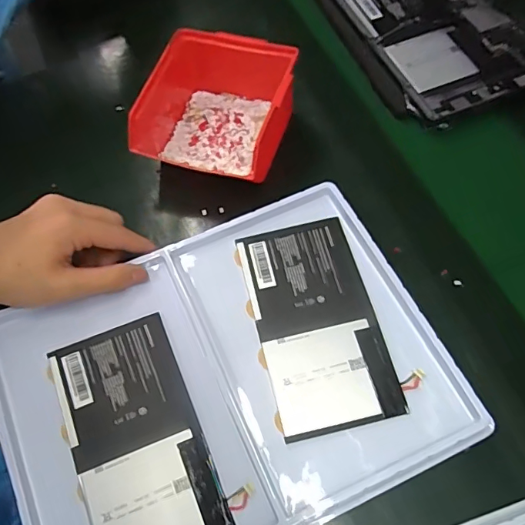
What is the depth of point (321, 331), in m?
0.367
